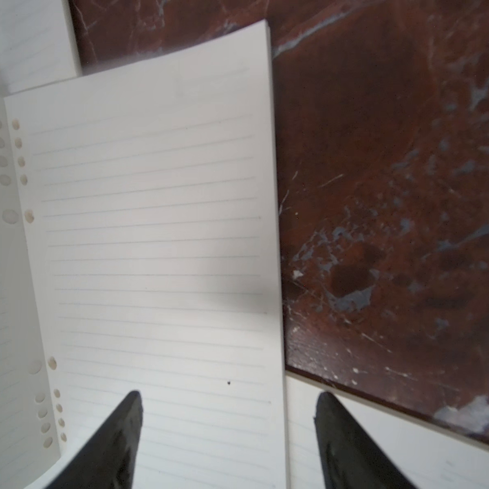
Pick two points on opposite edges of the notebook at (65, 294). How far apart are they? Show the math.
Actual size ≈ 22.0 cm
Edges: (65, 81), (65, 456)
Size in pixels = 456 − 81 = 375 px
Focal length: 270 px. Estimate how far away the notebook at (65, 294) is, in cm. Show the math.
Distance = focal length × actual size ÷ size in pixels = 270 × 22.0 ÷ 375 = 15.8 cm
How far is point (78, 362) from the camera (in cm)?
17.0
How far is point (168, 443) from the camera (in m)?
0.16
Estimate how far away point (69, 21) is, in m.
0.14
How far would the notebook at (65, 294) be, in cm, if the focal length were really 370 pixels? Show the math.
Distance = focal length × actual size ÷ size in pixels = 370 × 22.0 ÷ 375 = 21.7 cm
